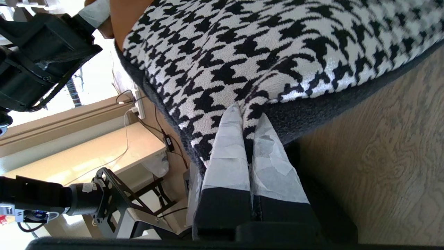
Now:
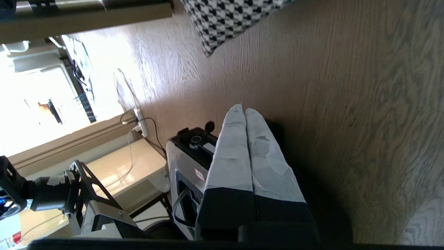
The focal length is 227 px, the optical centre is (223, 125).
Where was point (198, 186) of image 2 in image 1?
hidden
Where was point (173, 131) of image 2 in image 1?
hidden
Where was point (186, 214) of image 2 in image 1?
hidden
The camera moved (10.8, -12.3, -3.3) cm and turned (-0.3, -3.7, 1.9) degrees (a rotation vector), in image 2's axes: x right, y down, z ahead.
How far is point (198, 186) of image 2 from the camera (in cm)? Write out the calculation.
Same point in image 1: hidden, so can't triangulate
Depth by eye: about 55.3 cm
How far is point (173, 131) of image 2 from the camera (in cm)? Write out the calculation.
Same point in image 1: hidden, so can't triangulate
Depth by eye: about 123.5 cm
